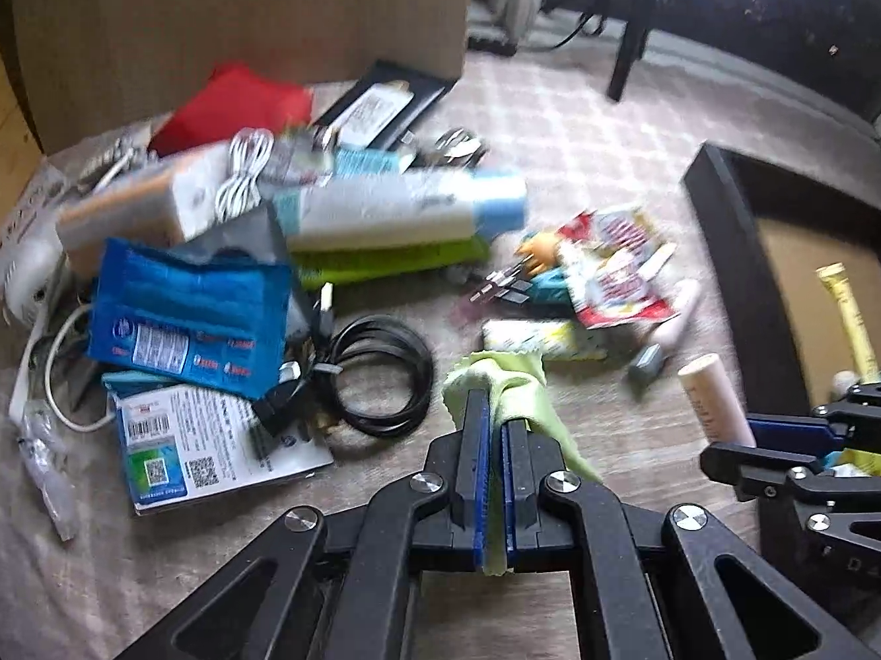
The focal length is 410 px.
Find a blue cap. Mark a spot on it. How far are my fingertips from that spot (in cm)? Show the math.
Where the fingertips would meet: pixel (494, 402), depth ≈ 13.1 cm
Blue cap: pixel (500, 194), depth ≈ 20.6 cm
Forward = object depth − fingertip depth = 20.6 − 13.1 = 7.5 cm
Right of the fingertips ≈ 0.3 cm
Down from the fingertips ≈ -8.8 cm
Total distance = √(forward² + right² + down²) = √(7.5² + 0.3² + (-8.8)²) = 11.6 cm
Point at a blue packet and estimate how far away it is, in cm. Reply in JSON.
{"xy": [211, 322], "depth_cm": 15.9}
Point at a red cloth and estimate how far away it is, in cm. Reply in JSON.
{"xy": [236, 99], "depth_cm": 22.6}
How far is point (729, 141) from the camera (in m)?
0.35
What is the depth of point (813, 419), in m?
0.13
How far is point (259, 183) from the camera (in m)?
0.21
